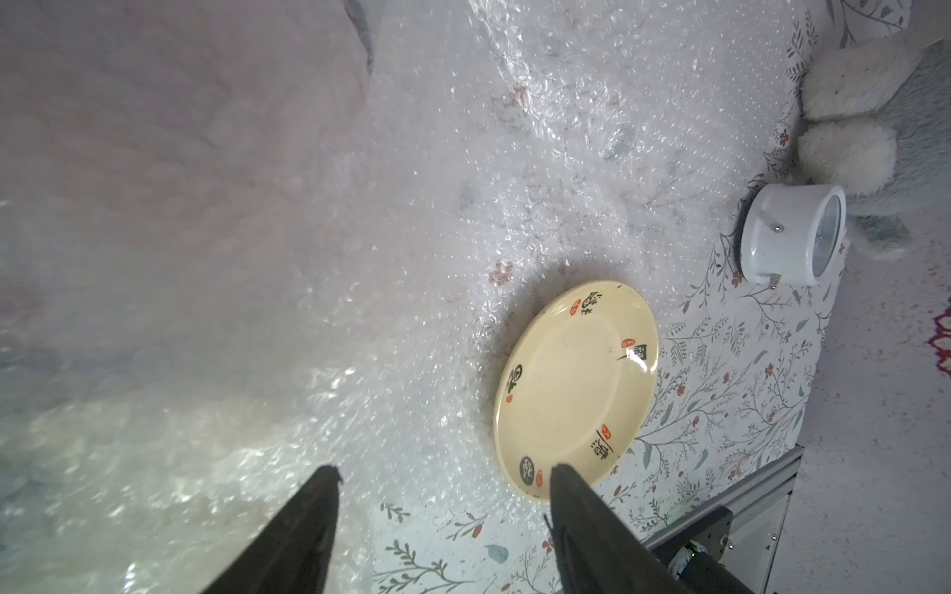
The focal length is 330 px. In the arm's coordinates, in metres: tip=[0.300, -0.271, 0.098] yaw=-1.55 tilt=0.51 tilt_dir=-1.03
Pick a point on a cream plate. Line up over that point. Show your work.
Cream plate: at (579, 376)
Where the gripper would land: (380, 364)
Error right in the picture ≈ 0.141 m
Error up in the picture ≈ -0.036 m
Picture right, in the arm's axes = (cos(yaw), sin(yaw)) = (cos(-1.55), sin(-1.55)) = (0.021, -1.000)
Picture up, in the arm's axes = (-sin(yaw), cos(yaw)) = (1.000, 0.021)
Move = error right · picture right + error up · picture up = 0.141 · (0.021, -1.000) + (-0.036) · (1.000, 0.021) = (-0.033, -0.142) m
Target = tip + move = (0.300, -0.271) + (-0.033, -0.142) = (0.267, -0.413) m
Distance to move = √((-0.033)² + (-0.142)²) = 0.146 m
Lined up already (within 0.02 m)? 0.146 ≥ 0.02, so no
